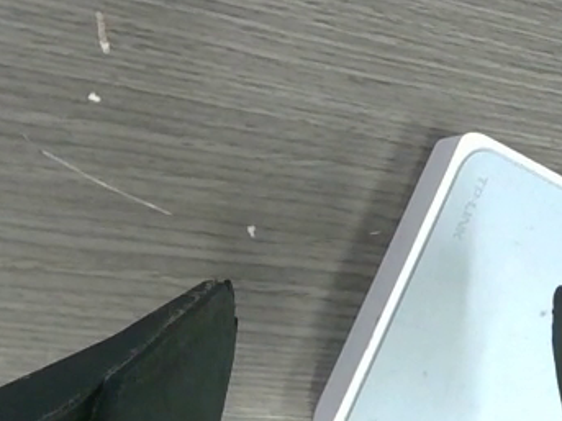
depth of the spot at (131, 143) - 205 millimeters.
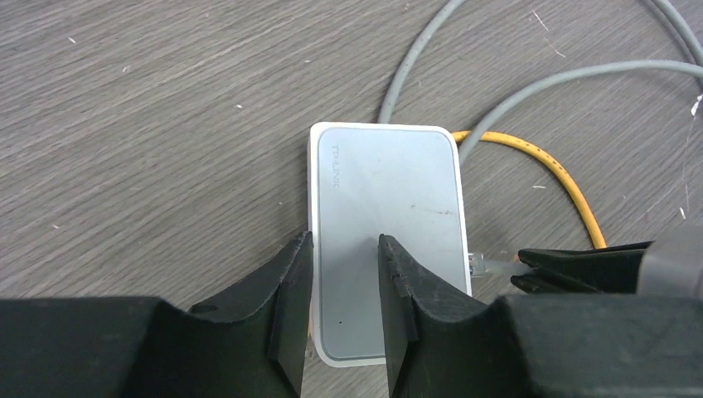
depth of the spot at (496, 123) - 220 millimeters.
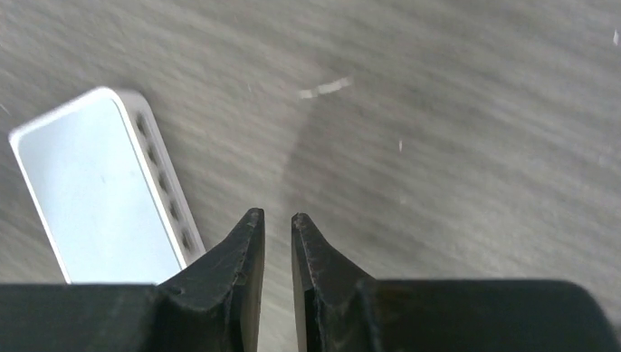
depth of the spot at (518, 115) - 166 millimeters.
